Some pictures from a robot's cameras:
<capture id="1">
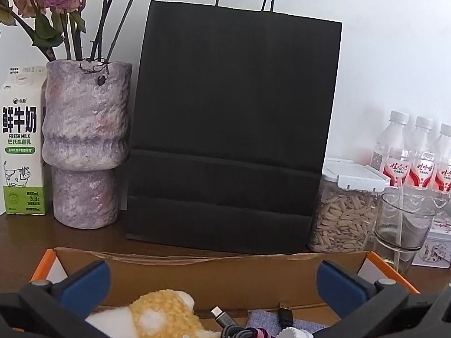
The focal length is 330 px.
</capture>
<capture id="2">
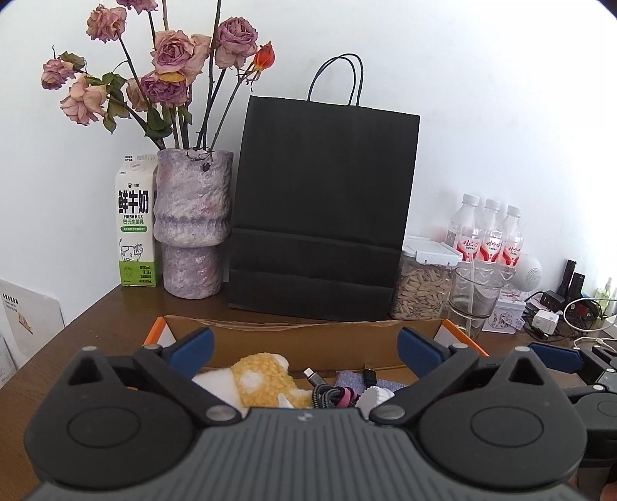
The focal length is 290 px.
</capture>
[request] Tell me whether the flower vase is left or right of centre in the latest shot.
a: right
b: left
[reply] b
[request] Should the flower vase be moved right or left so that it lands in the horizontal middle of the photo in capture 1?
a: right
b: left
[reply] a
